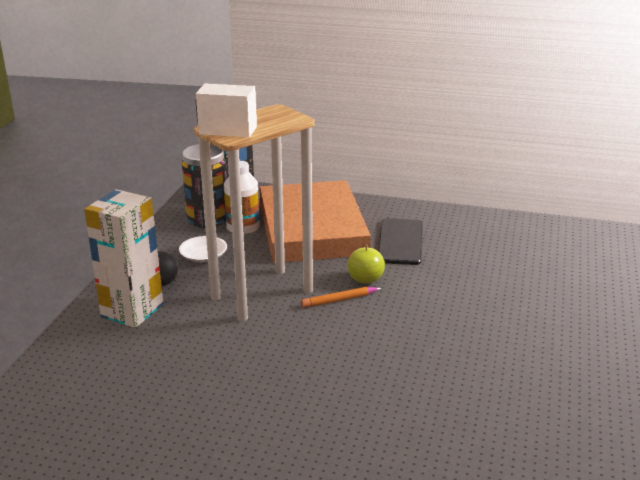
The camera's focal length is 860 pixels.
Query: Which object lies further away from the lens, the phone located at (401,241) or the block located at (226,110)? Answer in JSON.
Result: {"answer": "phone"}
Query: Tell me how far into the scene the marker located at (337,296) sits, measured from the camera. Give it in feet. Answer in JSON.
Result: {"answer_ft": 4.4}
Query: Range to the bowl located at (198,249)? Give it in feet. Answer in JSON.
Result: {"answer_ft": 4.9}
